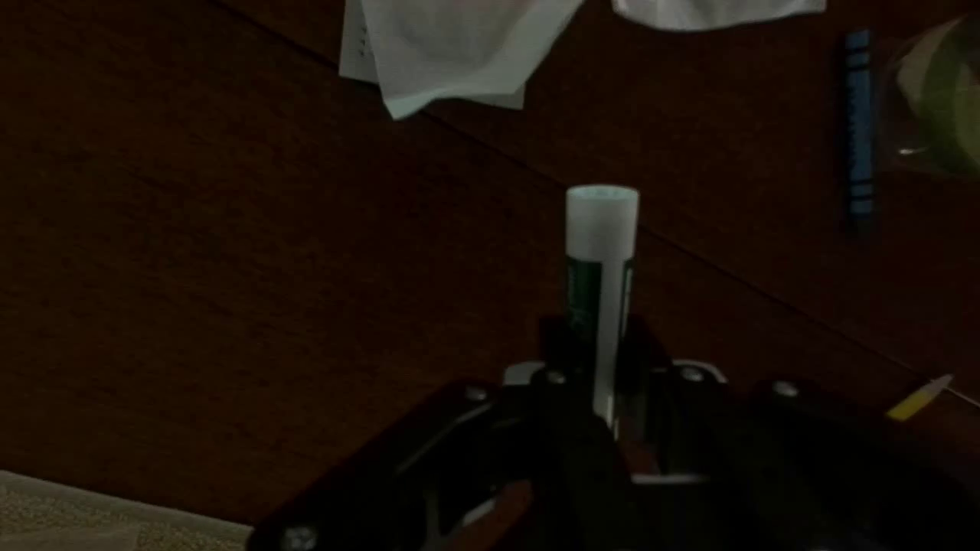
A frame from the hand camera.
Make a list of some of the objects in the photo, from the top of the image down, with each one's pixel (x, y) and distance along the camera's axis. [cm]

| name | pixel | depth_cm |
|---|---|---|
| crumpled white paper | [423, 52] | 18.7 |
| blue crayon | [857, 53] | 22.3 |
| white paper | [357, 61] | 18.8 |
| clear plastic cup | [929, 102] | 21.6 |

